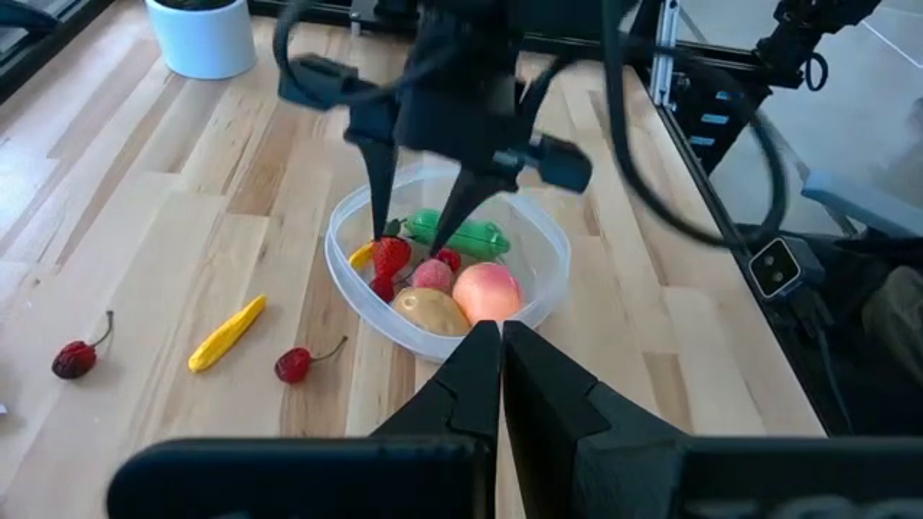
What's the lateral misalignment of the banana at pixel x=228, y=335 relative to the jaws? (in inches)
6.9in left

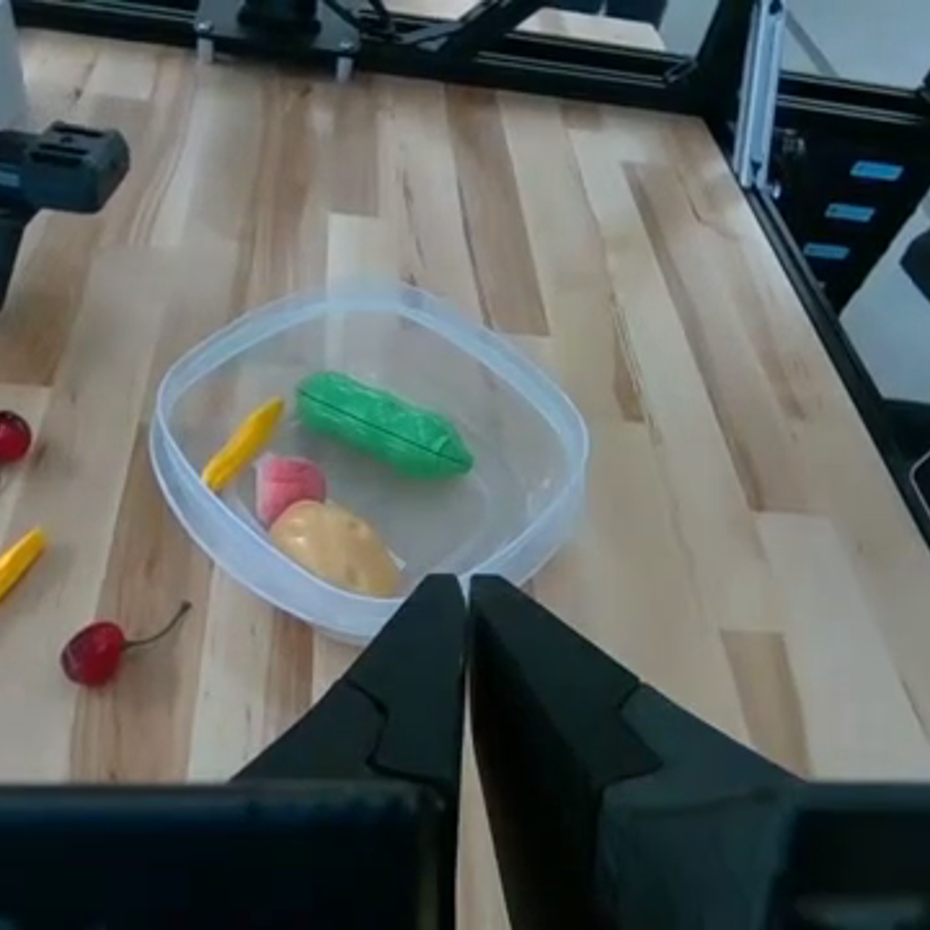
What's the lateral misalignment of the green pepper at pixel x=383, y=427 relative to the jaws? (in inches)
0.8in left

